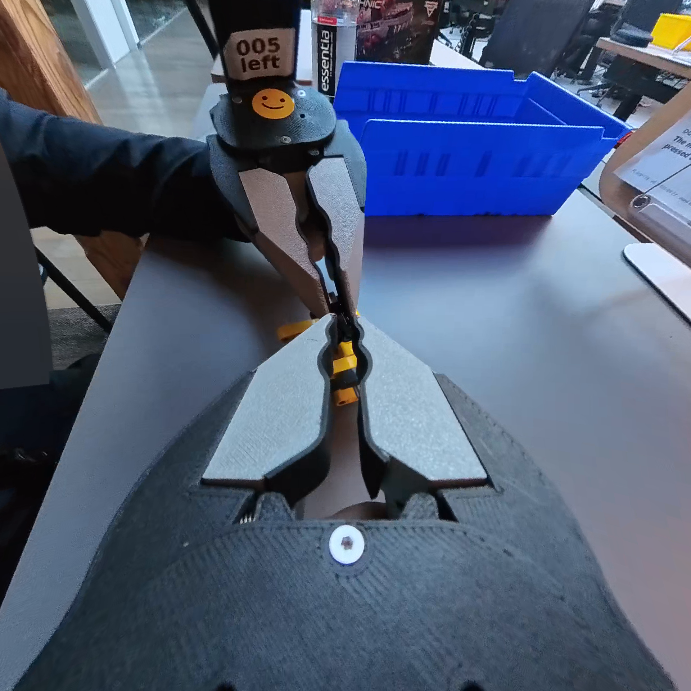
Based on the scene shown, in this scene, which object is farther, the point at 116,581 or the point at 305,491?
the point at 305,491

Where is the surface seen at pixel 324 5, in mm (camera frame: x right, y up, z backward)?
(-30, 478, -407)

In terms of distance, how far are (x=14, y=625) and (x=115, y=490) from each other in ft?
0.20

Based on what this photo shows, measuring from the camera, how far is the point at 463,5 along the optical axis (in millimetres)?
2782

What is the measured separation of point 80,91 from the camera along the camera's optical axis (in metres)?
0.74

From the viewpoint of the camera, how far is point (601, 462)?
19.9 cm

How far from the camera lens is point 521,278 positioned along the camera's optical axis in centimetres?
30.9

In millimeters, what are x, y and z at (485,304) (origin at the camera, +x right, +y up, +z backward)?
(136, 40, -283)

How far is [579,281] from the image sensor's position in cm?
31.1

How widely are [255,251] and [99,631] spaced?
1.006ft

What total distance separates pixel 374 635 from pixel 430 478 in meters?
0.03

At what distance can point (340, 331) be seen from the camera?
150mm

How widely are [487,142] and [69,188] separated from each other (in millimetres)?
405

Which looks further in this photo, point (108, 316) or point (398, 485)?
point (108, 316)

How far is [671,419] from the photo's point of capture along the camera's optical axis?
0.726 feet

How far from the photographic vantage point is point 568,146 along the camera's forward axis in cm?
30.6

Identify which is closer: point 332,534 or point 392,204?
point 332,534
